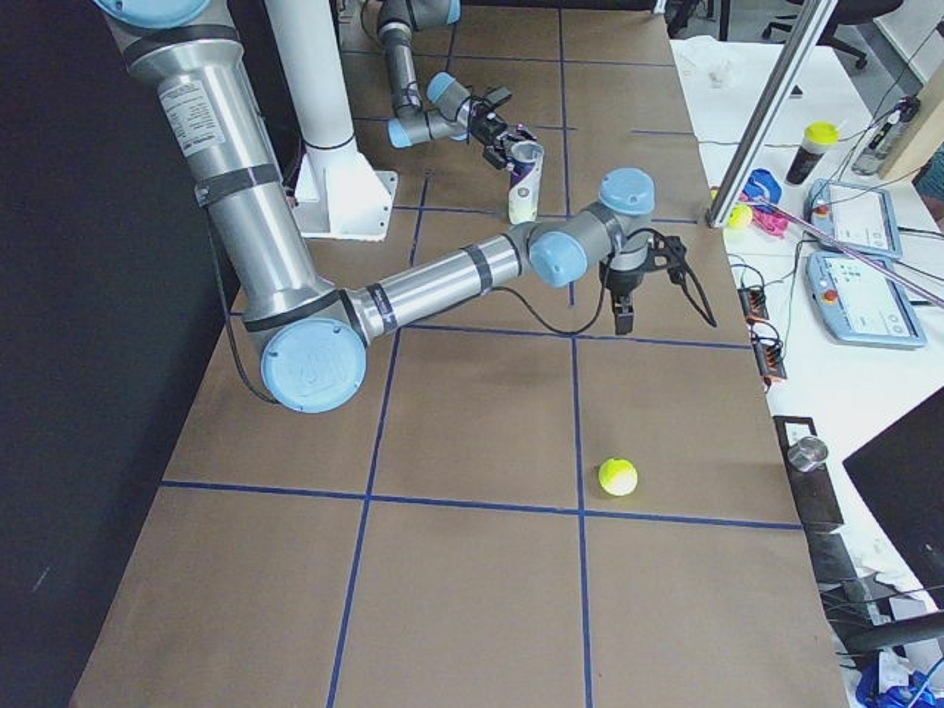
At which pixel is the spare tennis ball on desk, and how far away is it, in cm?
(741, 217), 155.0 cm
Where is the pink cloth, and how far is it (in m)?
(775, 223), 1.574 m
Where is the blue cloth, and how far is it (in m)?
(761, 183), 1.687 m
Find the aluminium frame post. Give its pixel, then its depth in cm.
(801, 49), 104.8 cm
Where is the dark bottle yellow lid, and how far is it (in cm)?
(819, 136), 155.9 cm
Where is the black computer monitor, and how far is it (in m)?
(903, 466), 0.874 m
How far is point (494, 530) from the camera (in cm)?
98.7
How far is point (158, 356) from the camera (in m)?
1.155
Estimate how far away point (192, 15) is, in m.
0.520
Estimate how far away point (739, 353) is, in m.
1.210
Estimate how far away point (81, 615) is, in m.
0.990
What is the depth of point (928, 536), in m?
0.860
